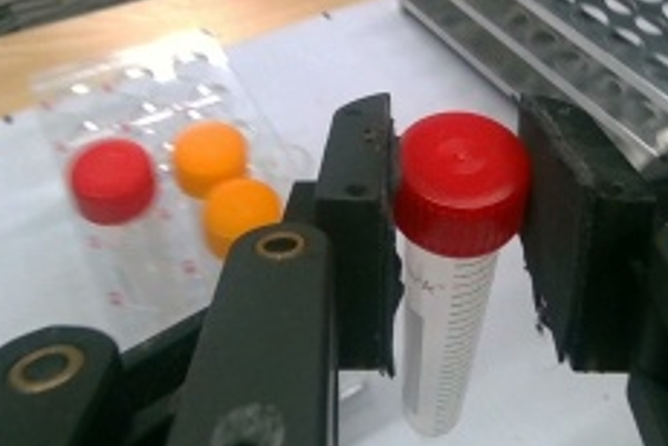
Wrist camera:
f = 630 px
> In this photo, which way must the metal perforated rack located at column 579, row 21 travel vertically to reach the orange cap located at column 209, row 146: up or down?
down
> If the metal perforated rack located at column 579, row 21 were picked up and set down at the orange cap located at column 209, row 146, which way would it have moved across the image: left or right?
left
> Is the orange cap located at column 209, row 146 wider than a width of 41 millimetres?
No.
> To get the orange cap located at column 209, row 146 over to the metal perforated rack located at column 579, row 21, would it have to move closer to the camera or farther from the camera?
farther
